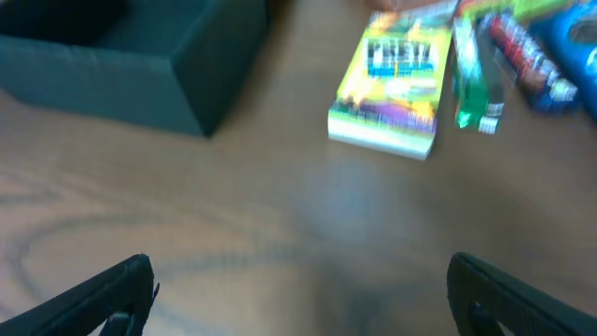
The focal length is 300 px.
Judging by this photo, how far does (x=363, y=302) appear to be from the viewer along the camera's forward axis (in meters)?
0.179

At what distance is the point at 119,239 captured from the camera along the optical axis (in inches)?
8.28

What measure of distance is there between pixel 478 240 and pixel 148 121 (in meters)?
0.261

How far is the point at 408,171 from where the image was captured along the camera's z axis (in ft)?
0.746

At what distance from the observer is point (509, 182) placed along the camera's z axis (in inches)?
8.57

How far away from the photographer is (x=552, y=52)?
0.287 m

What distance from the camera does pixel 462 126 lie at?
0.247 meters

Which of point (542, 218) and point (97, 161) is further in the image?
point (97, 161)

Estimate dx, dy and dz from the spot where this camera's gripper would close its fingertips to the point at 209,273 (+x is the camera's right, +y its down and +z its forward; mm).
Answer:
(-55, 34, 99)

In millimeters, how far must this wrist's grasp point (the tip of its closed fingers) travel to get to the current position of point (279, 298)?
100

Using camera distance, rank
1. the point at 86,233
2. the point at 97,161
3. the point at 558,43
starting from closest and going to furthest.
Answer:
the point at 86,233, the point at 97,161, the point at 558,43

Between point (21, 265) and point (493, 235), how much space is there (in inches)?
12.47

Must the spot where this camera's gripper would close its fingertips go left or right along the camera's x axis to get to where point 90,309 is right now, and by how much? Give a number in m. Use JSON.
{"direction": "left", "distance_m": 0.046}

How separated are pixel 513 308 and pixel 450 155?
184 mm

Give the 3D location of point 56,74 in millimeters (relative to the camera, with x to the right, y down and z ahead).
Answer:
(-177, -69, 222)

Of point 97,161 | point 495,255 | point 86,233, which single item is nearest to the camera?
point 495,255

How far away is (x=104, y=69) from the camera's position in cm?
20.4

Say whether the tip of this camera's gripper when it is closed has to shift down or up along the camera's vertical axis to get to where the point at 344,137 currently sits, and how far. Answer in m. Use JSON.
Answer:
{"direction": "up", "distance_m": 0.059}

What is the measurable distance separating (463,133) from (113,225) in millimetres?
277

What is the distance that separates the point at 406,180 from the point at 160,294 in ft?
0.602

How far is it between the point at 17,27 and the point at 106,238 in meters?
0.213

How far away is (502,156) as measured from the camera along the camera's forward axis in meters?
0.230

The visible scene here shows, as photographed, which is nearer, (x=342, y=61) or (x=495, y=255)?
(x=495, y=255)

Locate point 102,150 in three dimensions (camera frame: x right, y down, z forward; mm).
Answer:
(-165, -14, 255)

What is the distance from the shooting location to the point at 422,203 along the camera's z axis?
21.3cm

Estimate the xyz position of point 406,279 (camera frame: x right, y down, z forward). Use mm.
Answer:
(68, 69, 185)
